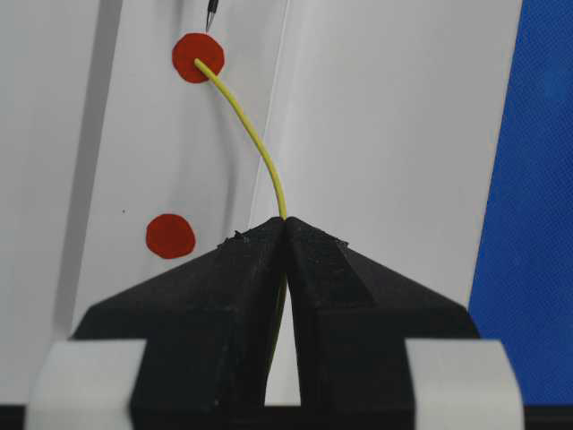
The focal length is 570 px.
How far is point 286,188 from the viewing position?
216 mm

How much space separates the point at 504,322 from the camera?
8.86 inches

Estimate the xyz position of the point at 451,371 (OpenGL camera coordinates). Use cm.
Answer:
(2.0, -1.8, -6.5)

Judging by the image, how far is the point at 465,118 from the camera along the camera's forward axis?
0.705 feet

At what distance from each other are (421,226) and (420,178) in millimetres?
18

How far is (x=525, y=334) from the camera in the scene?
8.88 inches

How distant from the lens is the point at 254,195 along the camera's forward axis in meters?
0.195

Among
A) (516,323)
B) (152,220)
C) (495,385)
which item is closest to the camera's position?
(495,385)

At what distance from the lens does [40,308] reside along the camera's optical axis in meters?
0.214

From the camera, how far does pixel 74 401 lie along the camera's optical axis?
62 mm

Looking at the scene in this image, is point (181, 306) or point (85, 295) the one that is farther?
point (85, 295)

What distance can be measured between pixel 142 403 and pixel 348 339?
2.6 cm

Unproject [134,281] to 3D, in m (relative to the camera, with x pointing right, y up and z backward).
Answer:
(-0.049, -0.024, -0.197)

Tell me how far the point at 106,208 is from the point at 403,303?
0.137 metres

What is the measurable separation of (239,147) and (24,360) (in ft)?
0.382

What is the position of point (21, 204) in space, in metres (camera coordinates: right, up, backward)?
(-0.094, 0.002, -0.210)

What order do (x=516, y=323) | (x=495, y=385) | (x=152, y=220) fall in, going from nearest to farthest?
(x=495, y=385) → (x=152, y=220) → (x=516, y=323)

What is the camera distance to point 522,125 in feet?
0.717

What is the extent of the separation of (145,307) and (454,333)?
0.132 feet

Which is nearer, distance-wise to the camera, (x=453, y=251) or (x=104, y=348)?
(x=104, y=348)

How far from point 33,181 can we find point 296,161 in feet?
0.319

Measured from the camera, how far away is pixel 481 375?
65 millimetres

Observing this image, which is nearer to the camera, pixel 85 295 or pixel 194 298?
pixel 194 298
